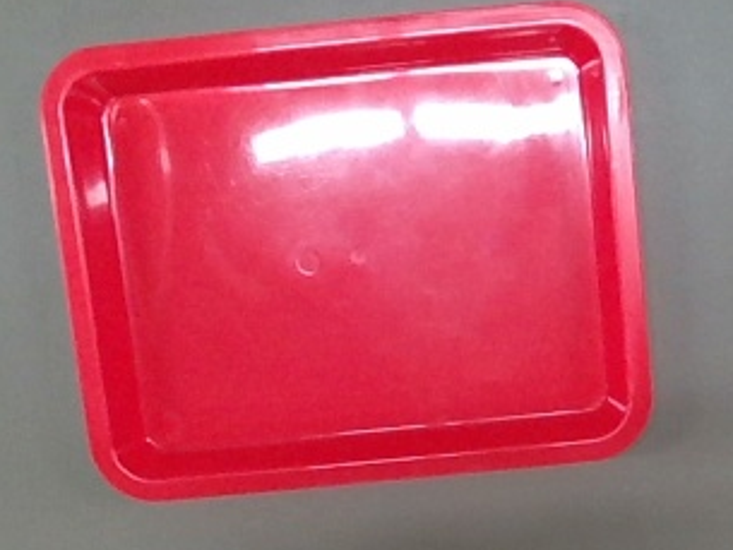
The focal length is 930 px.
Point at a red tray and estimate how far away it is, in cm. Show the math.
Pixel: (352, 250)
Edge pixels: (65, 280), (635, 224)
Size in the image = sqrt((635 - 65)^2 + (280 - 224)^2) = 573 px
True size ≈ 32.9 cm
Distance = focal length * true size / size in the image = 930 * 32.9 / 573 = 53.4 cm
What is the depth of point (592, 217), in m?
0.56
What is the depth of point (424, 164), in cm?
55.5
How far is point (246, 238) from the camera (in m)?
0.56
